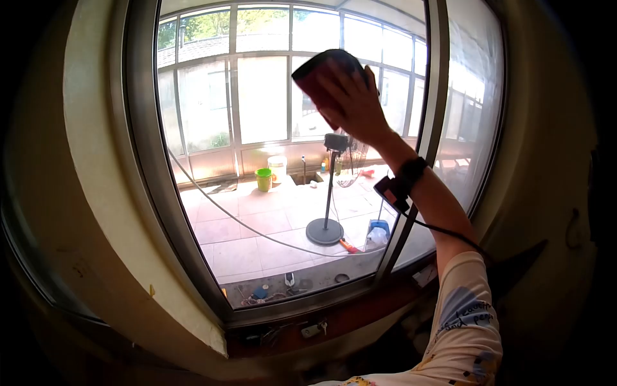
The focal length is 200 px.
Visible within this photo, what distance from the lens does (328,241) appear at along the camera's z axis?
6.916 feet

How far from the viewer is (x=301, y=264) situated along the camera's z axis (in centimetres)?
177.5

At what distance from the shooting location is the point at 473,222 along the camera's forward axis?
2.453 feet

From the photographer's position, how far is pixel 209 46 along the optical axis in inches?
165.97

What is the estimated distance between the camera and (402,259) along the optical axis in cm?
75.9

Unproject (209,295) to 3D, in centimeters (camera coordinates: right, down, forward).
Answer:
(-26.2, 28.5, 46.4)

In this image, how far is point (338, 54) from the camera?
251 millimetres

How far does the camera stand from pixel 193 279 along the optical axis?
0.419 metres

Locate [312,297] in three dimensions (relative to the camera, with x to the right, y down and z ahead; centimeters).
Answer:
(3.5, 35.5, 61.9)

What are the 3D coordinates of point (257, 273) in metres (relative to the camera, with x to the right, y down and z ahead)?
(-0.400, 0.706, 1.663)

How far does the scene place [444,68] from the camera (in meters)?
0.277

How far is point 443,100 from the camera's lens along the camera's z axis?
12.60 inches
